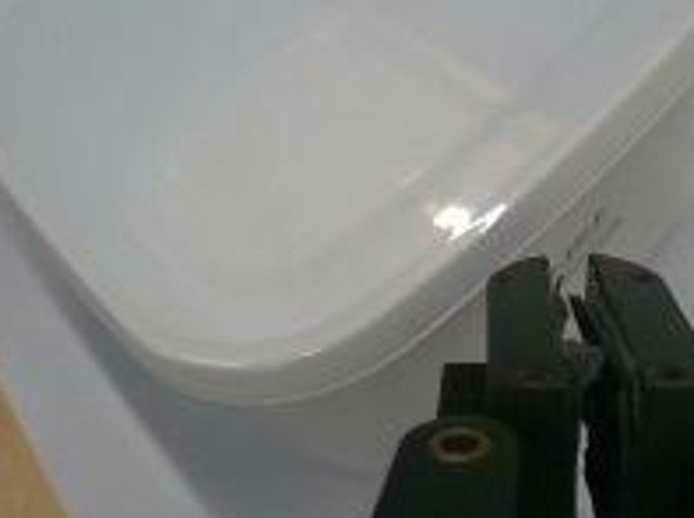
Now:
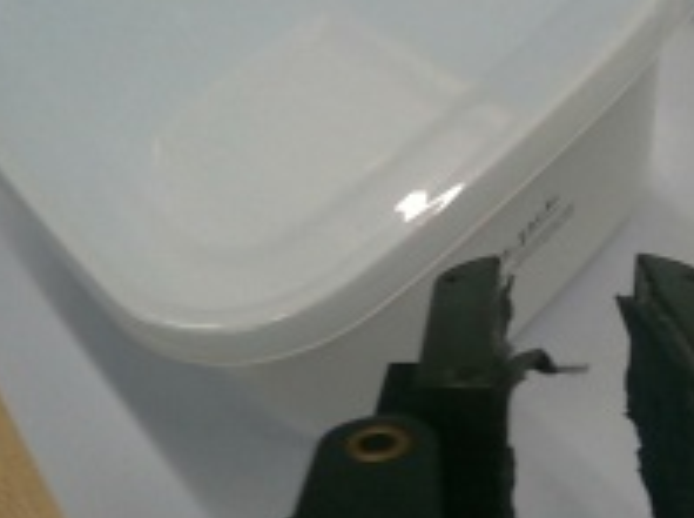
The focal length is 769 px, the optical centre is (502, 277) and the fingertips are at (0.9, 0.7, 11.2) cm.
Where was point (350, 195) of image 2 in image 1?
[384, 213]
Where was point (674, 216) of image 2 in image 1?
out of view
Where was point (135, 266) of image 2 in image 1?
[154, 298]
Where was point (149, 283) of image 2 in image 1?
[168, 315]
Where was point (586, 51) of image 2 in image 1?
[644, 52]
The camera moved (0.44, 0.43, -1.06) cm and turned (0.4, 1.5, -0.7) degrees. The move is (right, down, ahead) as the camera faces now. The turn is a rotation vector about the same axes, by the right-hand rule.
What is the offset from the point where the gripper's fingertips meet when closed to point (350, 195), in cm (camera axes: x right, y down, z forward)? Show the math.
Same point in image 1: (384, 213)
Lens distortion: small
With the camera's turn undone = (384, 213) rotated by (-0.4, -1.5, 0.7) degrees = (364, 217)
Parallax in y = 217 − 195 = 22 px
Pixels from centre = 217 − 277 = -60 px
Depth = (focal length × move down − pixels from centre × move ahead) ÷ parallax = (769 × 0.43 − (-60) × (-1.06)) ÷ 22 = (330.67 − 63.6) ÷ 22 = 267.07 ÷ 22 = 12.1 cm
Right of the camera = (x − centre x) × depth ÷ focal length = (350 − 502) × 12.1 ÷ 769 = -2.4 cm
Down from the camera = (y − centre y) × depth ÷ focal length = (195 − 277) × 12.1 ÷ 769 = -1.3 cm
Offset = (right, down, depth) − fingertips = (-2.4, -1.3, 12.1) − (0.9, 0.7, 11.2) = (-3.3, -2.0, 0.9) cm
Between the fingers? maybe
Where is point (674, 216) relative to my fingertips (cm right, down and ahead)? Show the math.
Same point in image 1: out of view, so can't triangulate
Depth by eye ≈ 17.7 cm
Right of the camera = (x − centre x) × depth ÷ focal length = (674 − 502) × 17.7 ÷ 769 = 4.0 cm
Down from the camera = (y − centre y) × depth ÷ focal length = (216 − 277) × 17.7 ÷ 769 = -1.4 cm
Offset = (right, down, depth) − fingertips = (4.0, -1.4, 17.7) − (0.9, 0.7, 11.2) = (3.1, -2.1, 6.5) cm
Between the fingers? no
